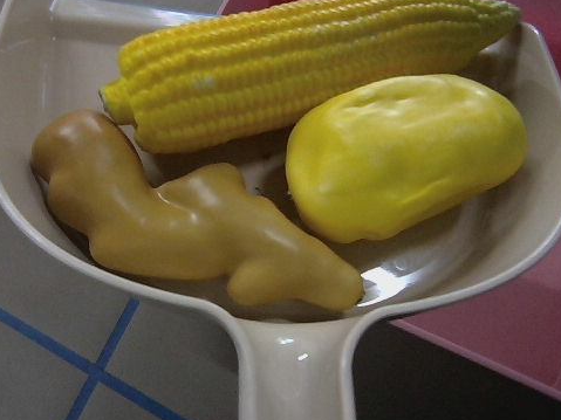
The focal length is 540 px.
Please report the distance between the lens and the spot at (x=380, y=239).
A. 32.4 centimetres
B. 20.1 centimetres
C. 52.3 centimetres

B

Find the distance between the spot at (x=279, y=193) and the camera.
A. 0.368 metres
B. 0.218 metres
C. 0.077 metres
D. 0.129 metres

B

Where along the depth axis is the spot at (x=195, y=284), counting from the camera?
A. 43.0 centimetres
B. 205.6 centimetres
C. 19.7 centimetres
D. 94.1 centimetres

C

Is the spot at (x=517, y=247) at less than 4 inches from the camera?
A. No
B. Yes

A

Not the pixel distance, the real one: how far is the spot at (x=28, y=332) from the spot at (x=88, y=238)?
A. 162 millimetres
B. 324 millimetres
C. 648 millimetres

B

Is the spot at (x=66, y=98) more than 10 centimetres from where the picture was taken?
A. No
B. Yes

B

